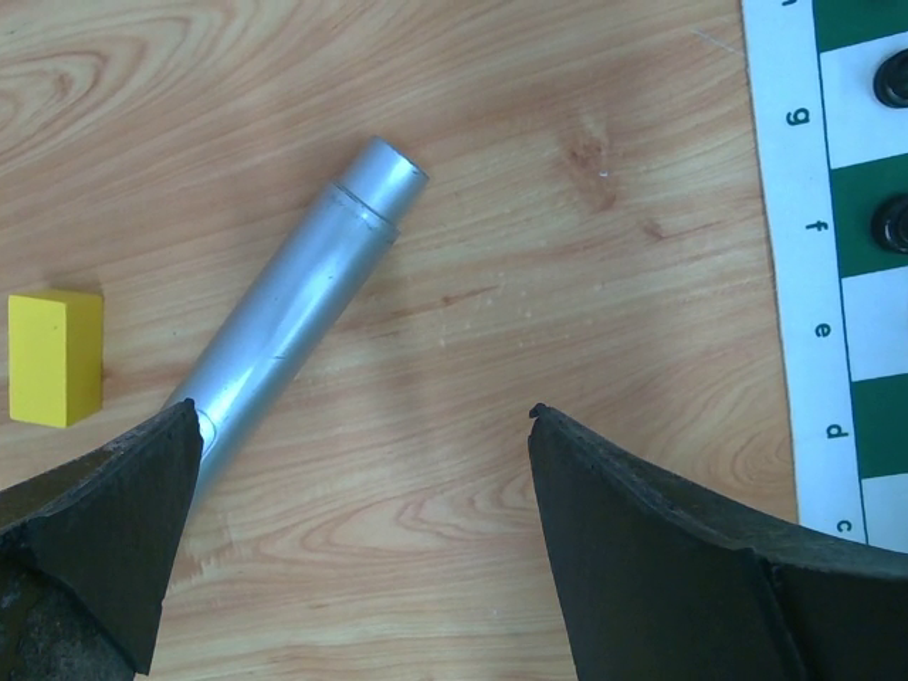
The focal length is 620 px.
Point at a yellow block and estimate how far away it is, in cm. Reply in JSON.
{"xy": [56, 318], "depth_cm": 22.8}
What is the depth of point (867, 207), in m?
0.20
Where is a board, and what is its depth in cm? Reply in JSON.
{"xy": [853, 152], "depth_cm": 19.9}
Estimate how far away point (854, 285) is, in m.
0.21
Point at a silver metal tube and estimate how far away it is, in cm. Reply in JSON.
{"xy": [322, 263], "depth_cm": 20.5}
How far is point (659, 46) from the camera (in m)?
0.20
